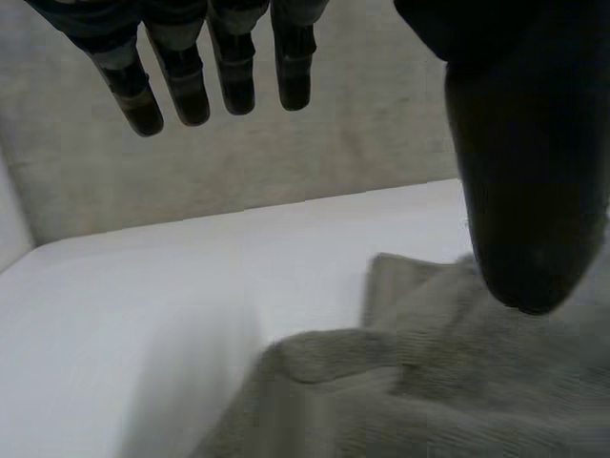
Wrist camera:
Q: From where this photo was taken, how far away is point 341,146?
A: The camera is 0.726 m from point 341,146.
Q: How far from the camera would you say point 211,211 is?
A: It's about 0.708 m away.
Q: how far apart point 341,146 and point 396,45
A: 0.209 m
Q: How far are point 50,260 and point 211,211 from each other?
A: It's about 0.266 m.
